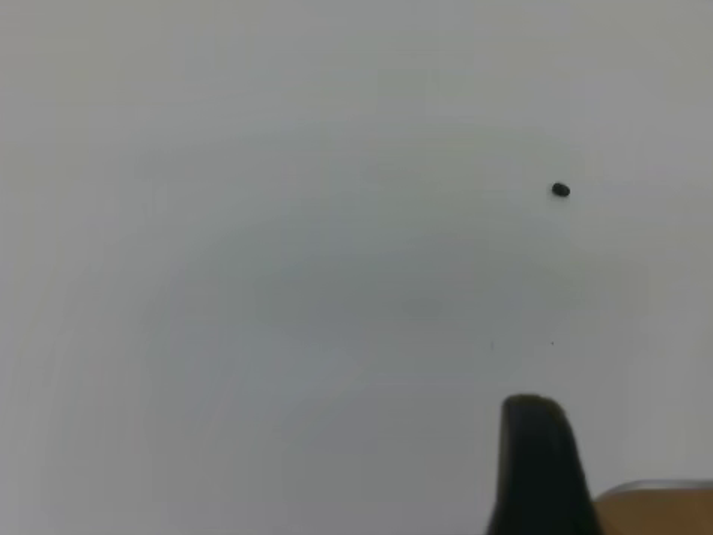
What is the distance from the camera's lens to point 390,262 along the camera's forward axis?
512 mm

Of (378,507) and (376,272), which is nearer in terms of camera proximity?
(378,507)

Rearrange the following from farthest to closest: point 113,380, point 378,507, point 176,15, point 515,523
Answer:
point 176,15, point 113,380, point 378,507, point 515,523

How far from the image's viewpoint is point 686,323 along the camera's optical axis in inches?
19.21

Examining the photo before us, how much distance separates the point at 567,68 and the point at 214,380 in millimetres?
281

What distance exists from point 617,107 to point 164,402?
31.0 centimetres

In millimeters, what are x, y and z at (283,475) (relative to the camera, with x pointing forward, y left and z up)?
(468, 36, -105)

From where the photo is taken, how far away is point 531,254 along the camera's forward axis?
0.509 meters

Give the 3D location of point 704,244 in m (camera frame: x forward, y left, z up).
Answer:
(0.506, -0.193, 0.013)

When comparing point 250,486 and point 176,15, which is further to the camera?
point 176,15

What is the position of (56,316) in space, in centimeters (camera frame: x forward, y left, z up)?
(51.0, 16.3, -2.6)

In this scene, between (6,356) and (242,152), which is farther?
(242,152)

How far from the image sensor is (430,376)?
1.589ft

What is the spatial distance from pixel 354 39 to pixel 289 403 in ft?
0.772

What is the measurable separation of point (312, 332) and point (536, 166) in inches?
6.42

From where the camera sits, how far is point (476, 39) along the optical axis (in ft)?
1.870

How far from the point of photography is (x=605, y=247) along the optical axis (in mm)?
508

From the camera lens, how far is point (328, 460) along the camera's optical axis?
47.0 cm

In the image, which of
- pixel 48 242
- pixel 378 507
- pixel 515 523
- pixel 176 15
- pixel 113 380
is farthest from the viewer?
pixel 176 15

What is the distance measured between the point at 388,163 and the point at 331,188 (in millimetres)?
37

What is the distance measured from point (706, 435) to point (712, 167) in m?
0.157

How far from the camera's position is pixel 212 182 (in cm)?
53.9

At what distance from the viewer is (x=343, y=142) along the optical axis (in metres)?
0.545
